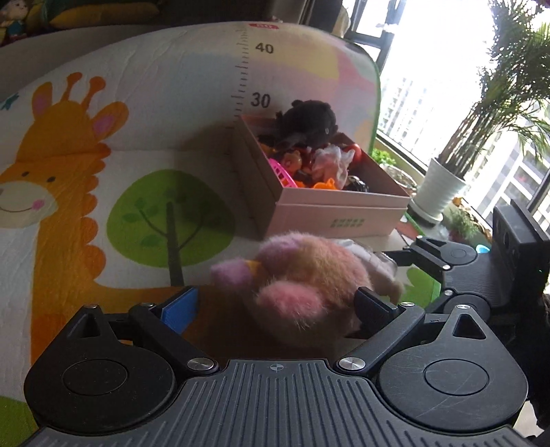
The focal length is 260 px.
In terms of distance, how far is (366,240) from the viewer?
0.326 meters

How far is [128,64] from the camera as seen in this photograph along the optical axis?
0.900ft

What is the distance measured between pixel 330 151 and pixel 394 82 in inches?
100.40

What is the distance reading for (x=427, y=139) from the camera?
6.494 feet

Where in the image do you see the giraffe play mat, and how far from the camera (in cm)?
(102, 144), 30.2 cm

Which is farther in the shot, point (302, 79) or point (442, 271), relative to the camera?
point (302, 79)

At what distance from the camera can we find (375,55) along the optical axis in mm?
2184

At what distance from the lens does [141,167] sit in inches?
12.05

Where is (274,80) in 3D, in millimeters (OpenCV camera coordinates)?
(-2, -238, 368)

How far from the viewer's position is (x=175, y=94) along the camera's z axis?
31.7cm

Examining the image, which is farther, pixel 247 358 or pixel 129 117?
pixel 129 117

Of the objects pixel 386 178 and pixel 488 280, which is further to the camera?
pixel 386 178

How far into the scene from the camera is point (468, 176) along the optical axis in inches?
58.91

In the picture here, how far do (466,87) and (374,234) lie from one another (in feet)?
7.277

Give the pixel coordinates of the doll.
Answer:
[303, 285]

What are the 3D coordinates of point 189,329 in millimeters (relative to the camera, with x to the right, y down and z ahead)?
(-65, 77, 176)

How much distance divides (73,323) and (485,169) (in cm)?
237.0

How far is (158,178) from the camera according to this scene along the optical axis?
0.301 metres

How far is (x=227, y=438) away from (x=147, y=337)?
47 millimetres
